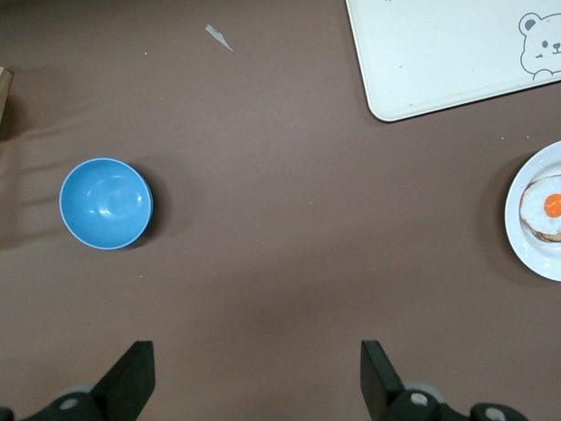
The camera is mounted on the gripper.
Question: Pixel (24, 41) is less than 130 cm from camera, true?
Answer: yes

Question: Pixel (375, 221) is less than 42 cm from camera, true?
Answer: no

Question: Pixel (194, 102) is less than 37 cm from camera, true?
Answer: no

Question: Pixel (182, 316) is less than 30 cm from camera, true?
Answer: no

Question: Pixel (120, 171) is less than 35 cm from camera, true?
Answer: no

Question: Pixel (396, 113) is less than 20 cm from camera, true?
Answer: no

